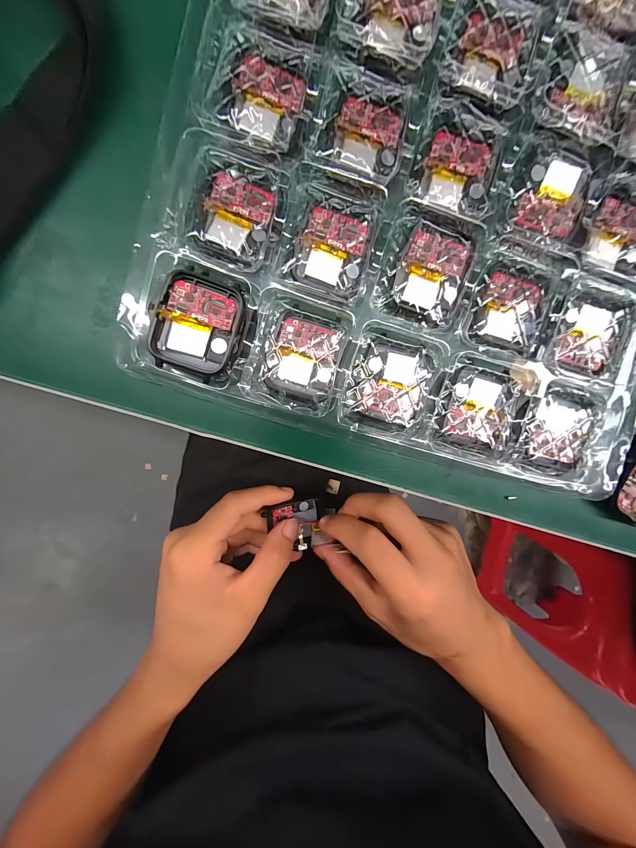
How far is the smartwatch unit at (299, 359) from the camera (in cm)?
15.8
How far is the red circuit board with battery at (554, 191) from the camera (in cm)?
15.6
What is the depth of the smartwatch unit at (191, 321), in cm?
14.8
